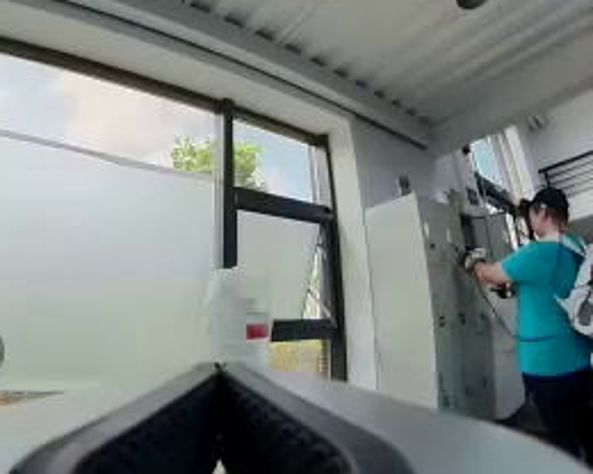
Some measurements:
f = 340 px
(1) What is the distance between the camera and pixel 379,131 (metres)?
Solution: That's 2.869 m.
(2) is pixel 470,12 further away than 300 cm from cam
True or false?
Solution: False
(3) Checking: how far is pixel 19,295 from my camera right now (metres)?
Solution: I'd say 1.268 m.
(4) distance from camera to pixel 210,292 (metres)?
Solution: I'd estimate 1.327 m.
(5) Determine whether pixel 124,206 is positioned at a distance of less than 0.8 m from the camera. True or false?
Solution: False
